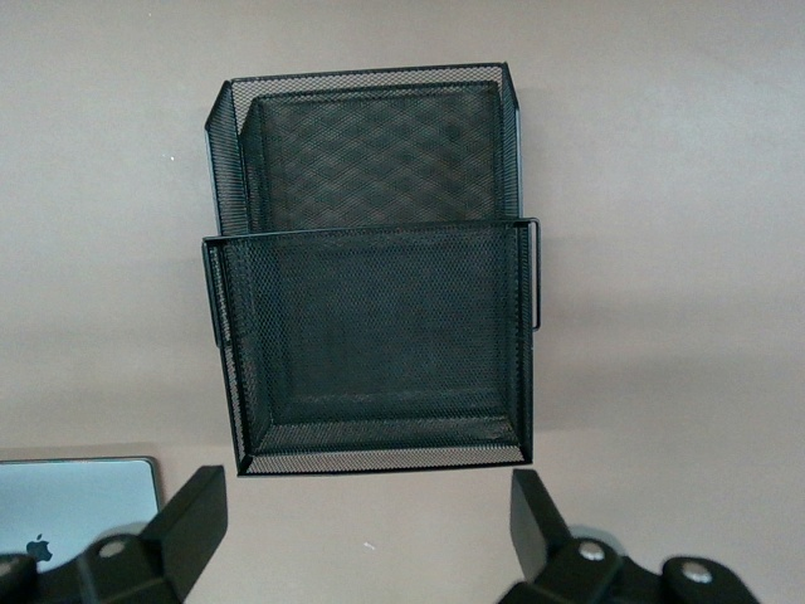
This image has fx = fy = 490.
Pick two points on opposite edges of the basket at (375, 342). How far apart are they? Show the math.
Real size ≈ 24.9 cm
Edge pixels: (222, 356), (531, 339)
Size in the image = √((531 − 222)² + (356 − 339)²) = 309 px
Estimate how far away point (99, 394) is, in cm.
55.5
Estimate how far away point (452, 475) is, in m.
0.567
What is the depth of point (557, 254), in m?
0.515
